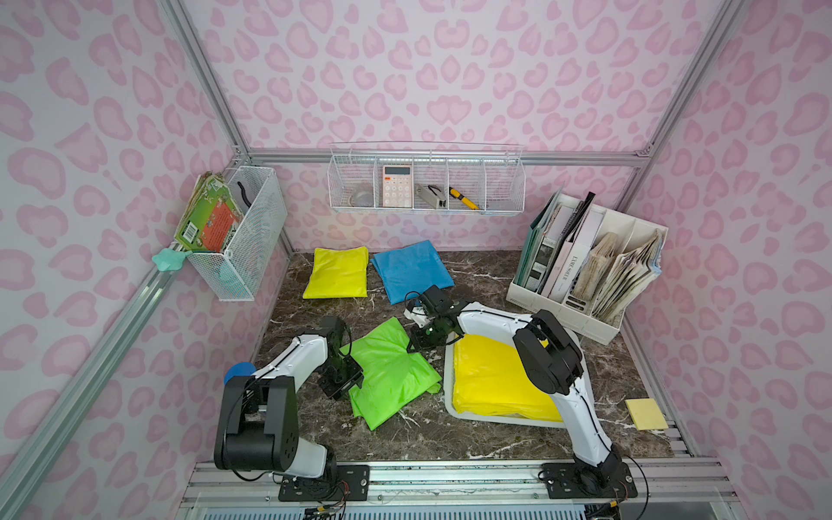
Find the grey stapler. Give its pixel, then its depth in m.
(436, 198), 0.908 m
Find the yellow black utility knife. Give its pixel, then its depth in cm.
(454, 192), 101.4 cm
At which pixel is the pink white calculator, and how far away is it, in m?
(397, 177), 0.966 m
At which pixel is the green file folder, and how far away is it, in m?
(536, 232), 0.858 m
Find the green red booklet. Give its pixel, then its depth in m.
(212, 213), 0.748 m
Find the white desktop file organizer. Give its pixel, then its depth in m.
(581, 262), 0.907 m
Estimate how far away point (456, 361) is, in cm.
85.8
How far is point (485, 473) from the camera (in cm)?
76.7
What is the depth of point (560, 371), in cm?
57.3
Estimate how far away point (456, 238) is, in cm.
124.0
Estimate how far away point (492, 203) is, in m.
1.021
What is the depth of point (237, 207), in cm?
82.8
